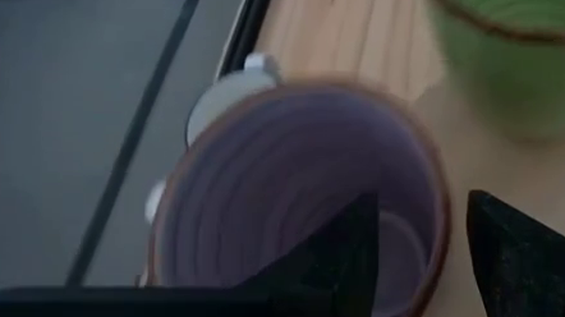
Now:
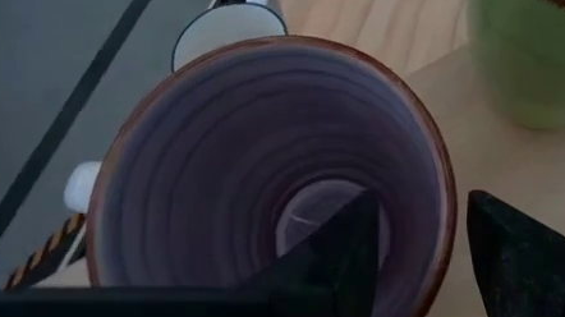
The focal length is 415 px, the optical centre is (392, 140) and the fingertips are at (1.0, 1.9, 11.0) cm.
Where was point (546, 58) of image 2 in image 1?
[515, 81]
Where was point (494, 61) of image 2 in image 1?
[472, 90]
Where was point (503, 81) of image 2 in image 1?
[485, 105]
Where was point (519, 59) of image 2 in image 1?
[492, 86]
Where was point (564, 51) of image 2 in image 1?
[529, 74]
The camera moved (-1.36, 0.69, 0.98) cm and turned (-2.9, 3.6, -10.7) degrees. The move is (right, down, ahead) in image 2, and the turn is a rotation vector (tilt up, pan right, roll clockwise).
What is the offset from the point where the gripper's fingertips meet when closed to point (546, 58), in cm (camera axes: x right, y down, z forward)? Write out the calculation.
In image 1: (515, 81)
Lens distortion: small
Without the rotation = (515, 81) rotated by (2.9, -3.6, 10.7) degrees = (499, 82)
Shift in x = 499 - 546 = -47 px
Pixels from centre = 499 - 392 = 107 px
Depth = (focal length * move right - pixels from centre * move ahead) / shift = (415 * (-1.36) - 107 * 0.98) / (-47) = (-564.4 - 104.86) / (-47) = -669.26 / (-47) = 14.2 cm
Right of the camera = (x - centre x) * depth / focal length = (546 - 392) * 14.2 / 415 = 5.3 cm
Down from the camera = (y - centre y) * depth / focal length = (58 - 140) * 14.2 / 415 = -2.8 cm
From the fingertips = (right, down, depth) - fingertips = (5.3, -2.8, 14.2) - (1.0, 1.9, 11.0) = (4.3, -4.7, 3.2) cm
If I closed now, would that point be between the fingertips? no
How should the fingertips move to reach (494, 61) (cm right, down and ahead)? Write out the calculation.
In image 1: (472, 90)
Lens distortion: small
Without the rotation = (472, 90) rotated by (2.9, -3.6, 10.7) degrees = (456, 83)
Shift in x = 456 - 494 = -38 px
Pixels from centre = 456 - 392 = 64 px
Depth = (focal length * move right - pixels from centre * move ahead) / shift = (415 * (-1.36) - 64 * 0.98) / (-38) = (-564.4 - 62.72) / (-38) = -627.12 / (-38) = 16.5 cm
Right of the camera = (x - centre x) * depth / focal length = (494 - 392) * 16.5 / 415 = 4.1 cm
Down from the camera = (y - centre y) * depth / focal length = (61 - 140) * 16.5 / 415 = -3.1 cm
From the fingertips = (right, down, depth) - fingertips = (4.1, -3.1, 16.5) - (1.0, 1.9, 11.0) = (3.1, -5.0, 5.5) cm
If I closed now, would that point be between the fingertips? no
